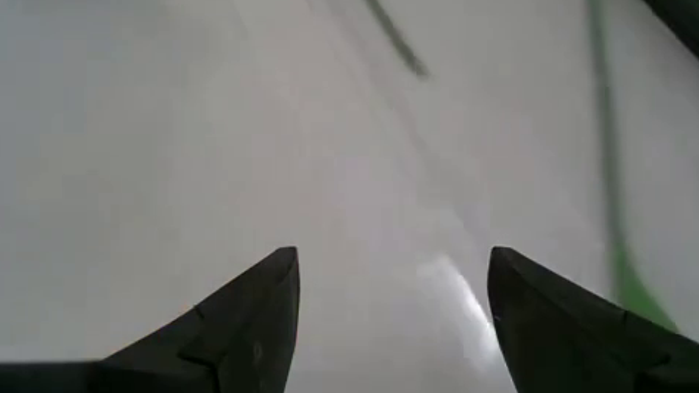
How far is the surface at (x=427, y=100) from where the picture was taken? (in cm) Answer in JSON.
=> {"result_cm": 26.5}
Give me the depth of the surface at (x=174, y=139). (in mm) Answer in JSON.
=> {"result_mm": 282}
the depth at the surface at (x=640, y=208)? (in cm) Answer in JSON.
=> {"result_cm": 22.2}
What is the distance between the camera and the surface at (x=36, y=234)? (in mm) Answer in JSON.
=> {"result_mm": 269}
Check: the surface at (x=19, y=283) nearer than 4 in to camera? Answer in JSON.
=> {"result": false}
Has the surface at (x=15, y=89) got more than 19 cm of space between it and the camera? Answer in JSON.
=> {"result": true}
